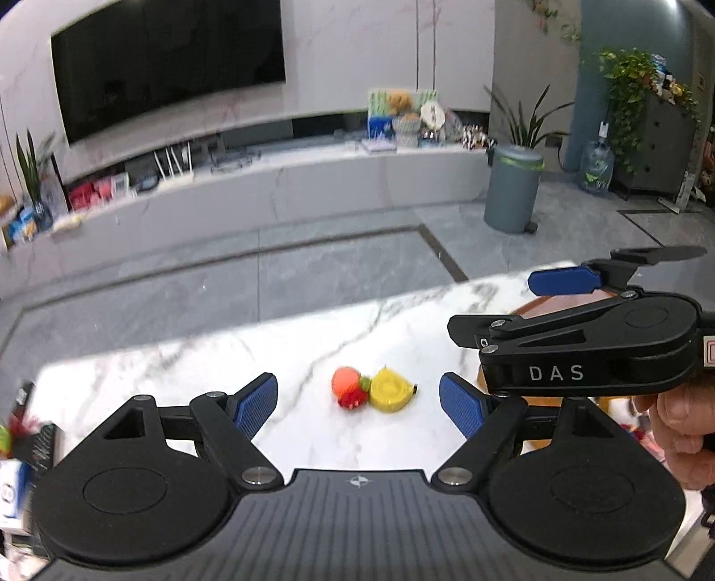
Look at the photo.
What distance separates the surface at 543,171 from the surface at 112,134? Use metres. about 2.74 m
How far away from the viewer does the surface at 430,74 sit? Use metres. about 1.48 m
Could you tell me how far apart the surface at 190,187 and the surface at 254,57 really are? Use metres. about 0.68 m
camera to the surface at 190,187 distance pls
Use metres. about 1.35 m
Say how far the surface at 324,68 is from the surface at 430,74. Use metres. about 0.57 m
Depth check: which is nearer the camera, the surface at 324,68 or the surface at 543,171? the surface at 324,68
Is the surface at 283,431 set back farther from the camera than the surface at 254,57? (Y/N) N
